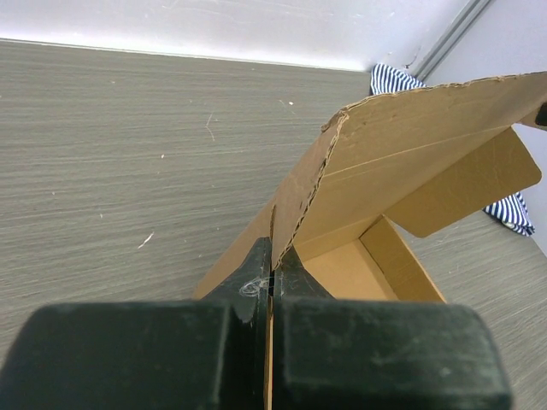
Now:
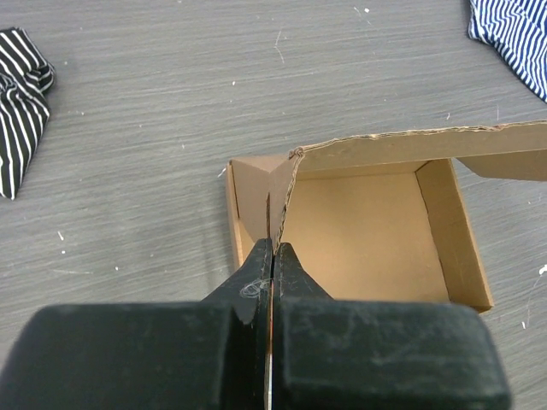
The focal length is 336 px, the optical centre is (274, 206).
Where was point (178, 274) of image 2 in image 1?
hidden
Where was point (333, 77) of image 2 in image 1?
[262, 155]
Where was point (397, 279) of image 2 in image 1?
hidden
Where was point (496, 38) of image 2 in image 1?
hidden
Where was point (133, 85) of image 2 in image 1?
[52, 153]
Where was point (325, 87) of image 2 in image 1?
[254, 164]
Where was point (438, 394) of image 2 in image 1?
on the gripper
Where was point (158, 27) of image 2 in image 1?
[87, 102]
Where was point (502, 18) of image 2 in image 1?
hidden
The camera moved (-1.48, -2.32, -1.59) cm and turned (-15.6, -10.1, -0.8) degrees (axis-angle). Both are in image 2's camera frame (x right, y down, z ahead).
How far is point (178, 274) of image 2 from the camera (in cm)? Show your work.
Same point in image 1: hidden, so can't triangulate
Depth ≈ 35.4 cm
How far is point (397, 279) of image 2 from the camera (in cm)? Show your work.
Same point in image 1: hidden, so can't triangulate
Depth ≈ 40.9 cm
